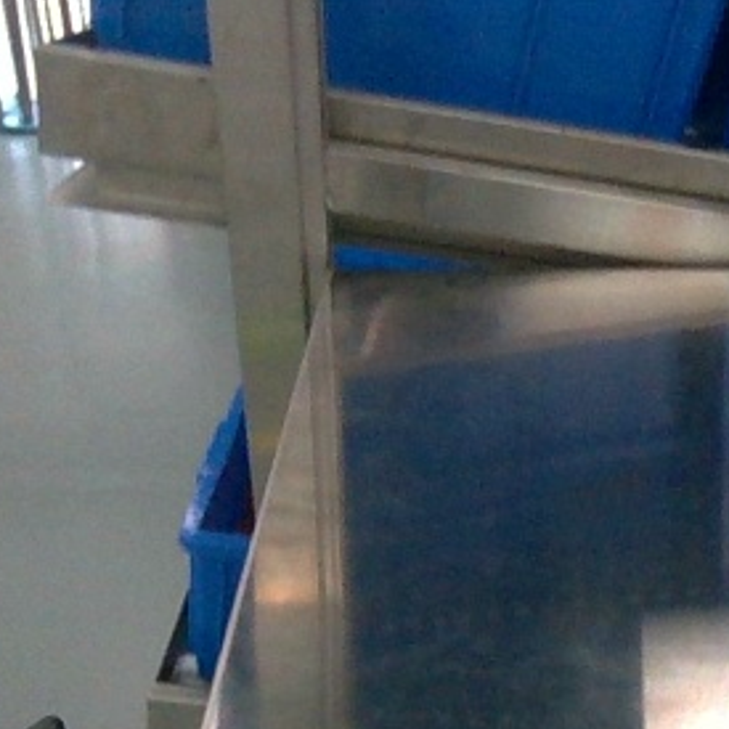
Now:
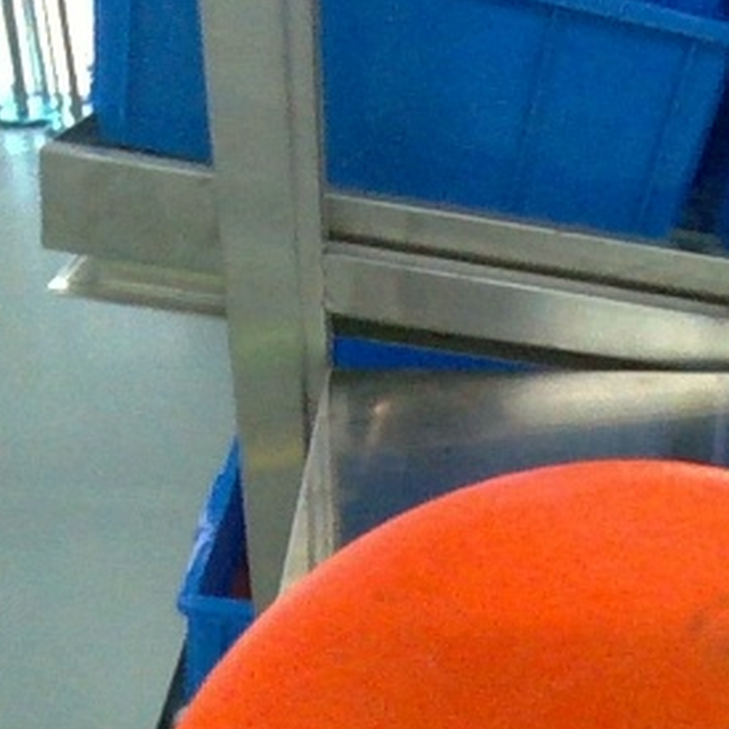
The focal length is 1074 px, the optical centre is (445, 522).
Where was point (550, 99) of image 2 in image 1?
[553, 2]
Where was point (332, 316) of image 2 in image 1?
[334, 215]
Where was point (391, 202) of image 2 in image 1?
[392, 102]
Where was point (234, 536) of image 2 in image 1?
[237, 478]
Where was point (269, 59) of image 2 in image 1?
out of view
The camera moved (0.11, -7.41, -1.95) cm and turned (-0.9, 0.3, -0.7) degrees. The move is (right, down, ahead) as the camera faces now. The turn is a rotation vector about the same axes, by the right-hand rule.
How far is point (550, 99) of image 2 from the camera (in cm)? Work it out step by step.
In image 1: (553, 2)
Lens distortion: small
Without the rotation = (553, 2) rotated by (0.9, -0.3, 0.7) degrees = (555, -17)
Shift in y = -17 − 99 = -116 px
Pixels from centre = -17 − 522 = -539 px
Depth = (focal length × move down − pixels from centre × move ahead) ÷ shift = (1074 × (-7.41) − (-539) × (-1.95)) ÷ (-116) = (-7958.34 − 1051.05) ÷ (-116) = -9009.39 ÷ (-116) = 77.7 cm
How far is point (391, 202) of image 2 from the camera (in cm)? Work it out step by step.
In image 1: (392, 102)
Lens distortion: small
Without the rotation = (392, 102) rotated by (0.9, -0.3, 0.7) degrees = (391, 82)
Shift in y = 82 − 202 = -120 px
Pixels from centre = 82 − 522 = -440 px
Depth = (focal length × move down − pixels from centre × move ahead) ÷ shift = (1074 × (-7.41) − (-440) × (-1.95)) ÷ (-120) = (-7958.34 − 858) ÷ (-120) = -8816.34 ÷ (-120) = 73.5 cm
